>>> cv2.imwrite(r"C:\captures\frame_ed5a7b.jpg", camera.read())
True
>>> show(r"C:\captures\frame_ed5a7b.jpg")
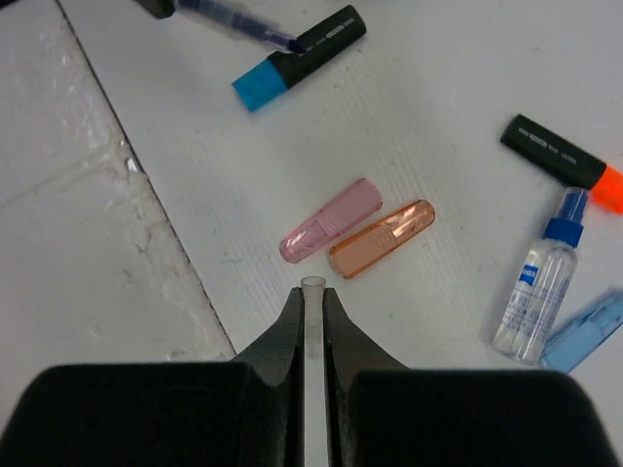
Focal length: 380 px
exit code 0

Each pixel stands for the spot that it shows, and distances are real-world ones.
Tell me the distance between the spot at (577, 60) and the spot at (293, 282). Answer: 27.0 centimeters.
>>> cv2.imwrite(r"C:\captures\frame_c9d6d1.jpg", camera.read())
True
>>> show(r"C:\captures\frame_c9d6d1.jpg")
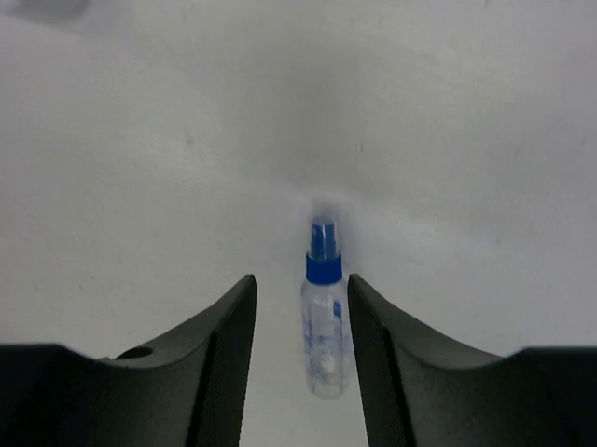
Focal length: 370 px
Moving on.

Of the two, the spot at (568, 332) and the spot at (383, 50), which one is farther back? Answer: The spot at (568, 332).
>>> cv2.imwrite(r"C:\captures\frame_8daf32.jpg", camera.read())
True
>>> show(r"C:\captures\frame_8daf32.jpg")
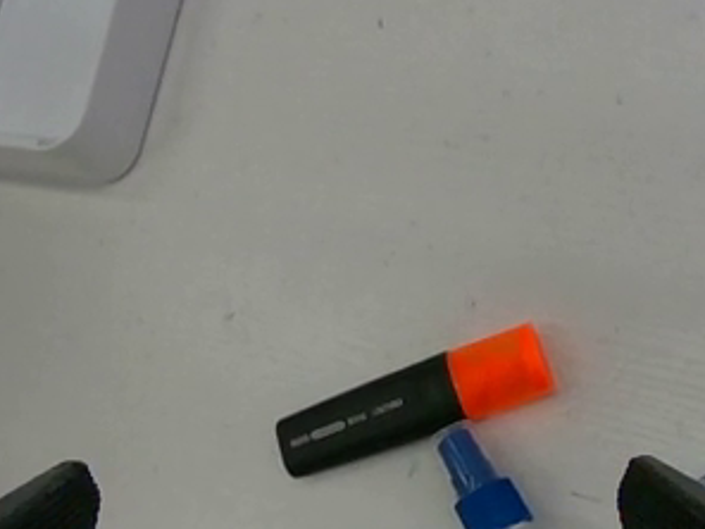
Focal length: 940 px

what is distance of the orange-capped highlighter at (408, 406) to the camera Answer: 33.4 centimeters.
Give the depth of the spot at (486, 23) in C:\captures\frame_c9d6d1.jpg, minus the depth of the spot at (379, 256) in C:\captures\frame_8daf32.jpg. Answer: -18.8 centimeters.
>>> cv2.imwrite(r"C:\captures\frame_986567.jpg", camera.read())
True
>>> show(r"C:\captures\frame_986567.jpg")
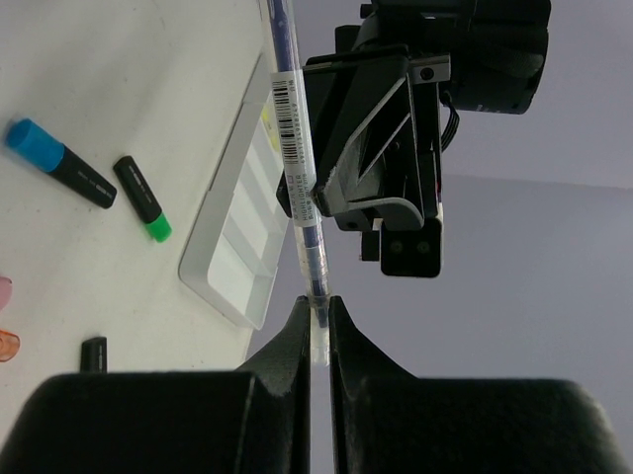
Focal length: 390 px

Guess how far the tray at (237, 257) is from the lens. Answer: 68.7 centimeters.
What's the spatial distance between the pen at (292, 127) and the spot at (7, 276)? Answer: 29.1 centimeters.
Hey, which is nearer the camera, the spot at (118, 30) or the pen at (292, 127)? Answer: The pen at (292, 127).
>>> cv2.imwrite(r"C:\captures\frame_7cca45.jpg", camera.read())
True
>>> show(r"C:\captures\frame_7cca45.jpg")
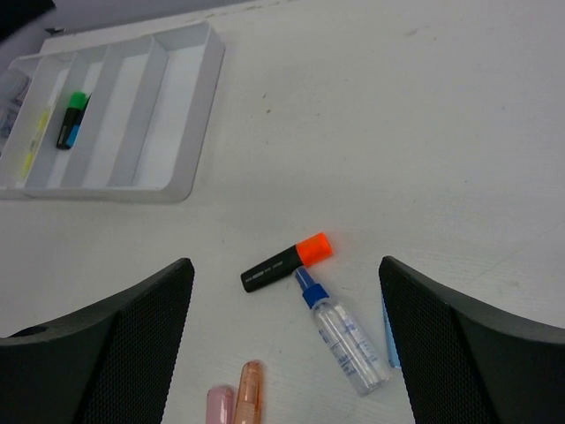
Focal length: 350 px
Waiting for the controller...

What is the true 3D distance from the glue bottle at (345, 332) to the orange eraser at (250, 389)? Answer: 11.5 centimeters.
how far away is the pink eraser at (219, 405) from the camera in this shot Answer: 34.9 centimeters.
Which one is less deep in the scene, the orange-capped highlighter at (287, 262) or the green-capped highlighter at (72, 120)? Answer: The orange-capped highlighter.
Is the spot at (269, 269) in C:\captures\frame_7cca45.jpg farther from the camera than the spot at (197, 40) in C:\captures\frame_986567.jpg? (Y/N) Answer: N.
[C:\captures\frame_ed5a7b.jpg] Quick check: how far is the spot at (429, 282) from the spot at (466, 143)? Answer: 10.9 centimeters.
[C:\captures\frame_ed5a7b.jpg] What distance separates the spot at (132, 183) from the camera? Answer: 28.8 centimeters.
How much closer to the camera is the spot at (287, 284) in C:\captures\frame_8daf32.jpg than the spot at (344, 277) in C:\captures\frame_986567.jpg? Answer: 49.5 centimeters.
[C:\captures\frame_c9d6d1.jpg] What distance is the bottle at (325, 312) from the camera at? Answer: 24.6 centimeters.
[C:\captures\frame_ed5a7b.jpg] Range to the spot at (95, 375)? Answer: 3.4 centimeters.
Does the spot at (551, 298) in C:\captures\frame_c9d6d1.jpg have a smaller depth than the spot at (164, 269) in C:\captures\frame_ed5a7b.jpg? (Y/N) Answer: Y.
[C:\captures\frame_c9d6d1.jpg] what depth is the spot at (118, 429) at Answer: 4.9 centimeters.
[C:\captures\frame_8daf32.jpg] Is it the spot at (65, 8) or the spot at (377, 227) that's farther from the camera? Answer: The spot at (65, 8).
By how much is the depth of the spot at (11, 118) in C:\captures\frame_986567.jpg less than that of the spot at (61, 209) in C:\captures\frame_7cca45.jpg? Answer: 26.3 centimeters.
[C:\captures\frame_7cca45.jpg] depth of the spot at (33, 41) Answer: 74.0 centimeters.
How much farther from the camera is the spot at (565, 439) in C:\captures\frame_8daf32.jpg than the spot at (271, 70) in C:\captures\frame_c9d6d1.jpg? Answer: 12.2 centimeters.
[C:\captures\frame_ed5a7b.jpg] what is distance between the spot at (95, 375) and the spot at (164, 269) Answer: 27.7 centimeters.
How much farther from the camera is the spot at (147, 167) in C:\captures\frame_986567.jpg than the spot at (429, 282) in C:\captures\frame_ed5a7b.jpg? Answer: 13.5 centimeters.
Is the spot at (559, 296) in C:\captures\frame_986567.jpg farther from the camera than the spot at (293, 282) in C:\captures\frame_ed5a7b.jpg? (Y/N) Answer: Y.
